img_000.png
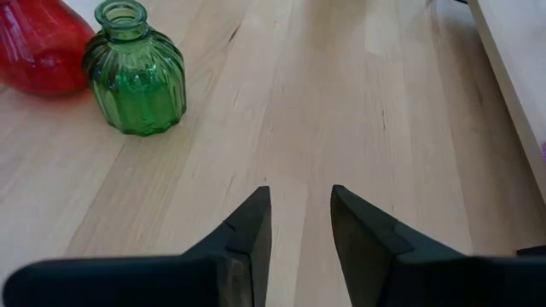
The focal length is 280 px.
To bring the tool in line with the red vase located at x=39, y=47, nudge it left.
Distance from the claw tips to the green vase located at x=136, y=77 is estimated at 0.13m.
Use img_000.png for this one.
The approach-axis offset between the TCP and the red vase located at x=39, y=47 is 0.10m.
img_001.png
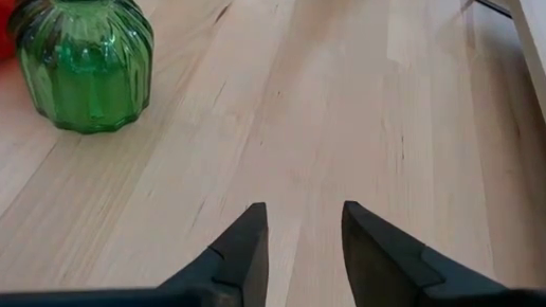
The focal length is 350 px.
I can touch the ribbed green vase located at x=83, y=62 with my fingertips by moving 0.09m to the left, 0.04m up and 0.07m forward.
